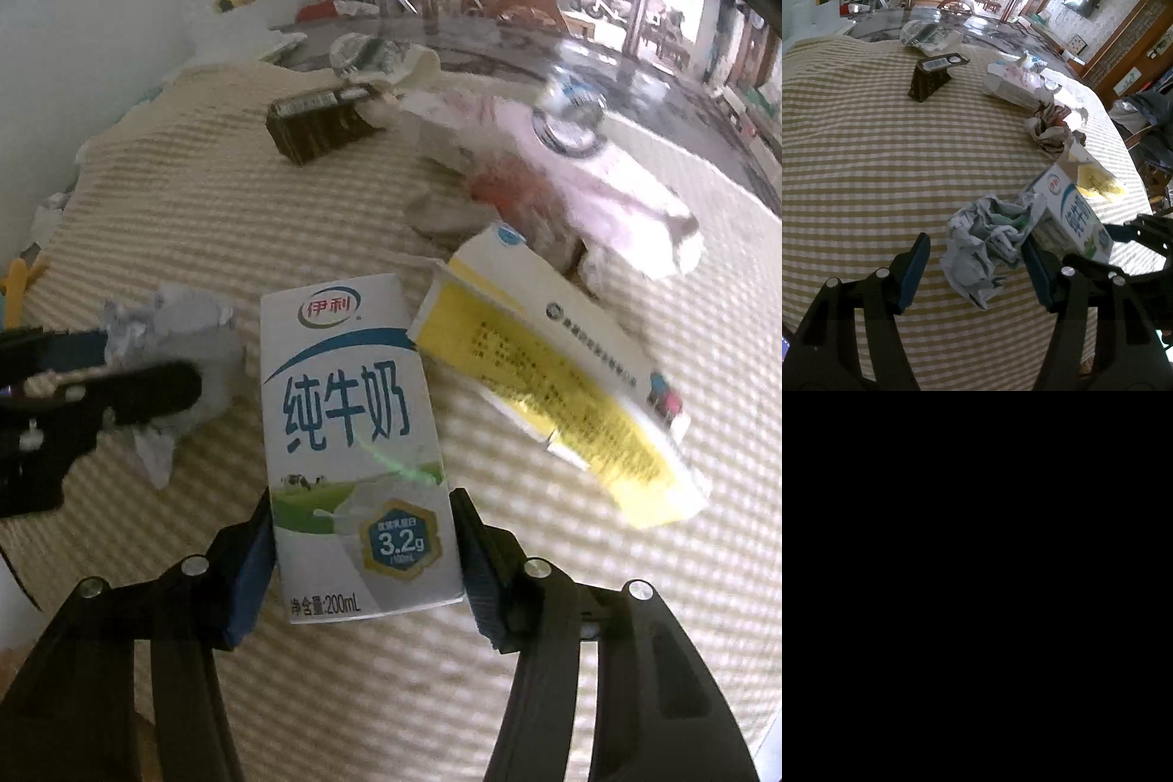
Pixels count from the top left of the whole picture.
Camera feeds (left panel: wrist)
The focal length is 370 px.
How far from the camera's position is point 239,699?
0.11m

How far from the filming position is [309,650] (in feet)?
0.40

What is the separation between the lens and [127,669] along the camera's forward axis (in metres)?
0.04

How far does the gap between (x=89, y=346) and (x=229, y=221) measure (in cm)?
12.3

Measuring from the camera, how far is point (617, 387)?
0.09 m

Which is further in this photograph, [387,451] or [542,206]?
[542,206]

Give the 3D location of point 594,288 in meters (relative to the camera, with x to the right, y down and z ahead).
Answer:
(0.103, -0.052, 0.161)

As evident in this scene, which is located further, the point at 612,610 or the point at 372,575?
the point at 372,575

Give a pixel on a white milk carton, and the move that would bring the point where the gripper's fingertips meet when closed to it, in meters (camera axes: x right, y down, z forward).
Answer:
(359,446), offset (-0.001, -0.026, -0.026)

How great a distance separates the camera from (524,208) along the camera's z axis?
13.9cm

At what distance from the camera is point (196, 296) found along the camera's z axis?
0.10 meters

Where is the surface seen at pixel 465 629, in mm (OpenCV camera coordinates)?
(30, 92, 120)

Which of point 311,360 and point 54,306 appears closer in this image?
point 311,360

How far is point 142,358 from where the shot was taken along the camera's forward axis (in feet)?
0.33

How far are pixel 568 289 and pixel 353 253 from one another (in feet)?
0.37

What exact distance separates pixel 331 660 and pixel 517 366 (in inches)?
5.19

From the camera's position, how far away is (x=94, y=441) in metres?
0.08

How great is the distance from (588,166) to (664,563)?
192 mm
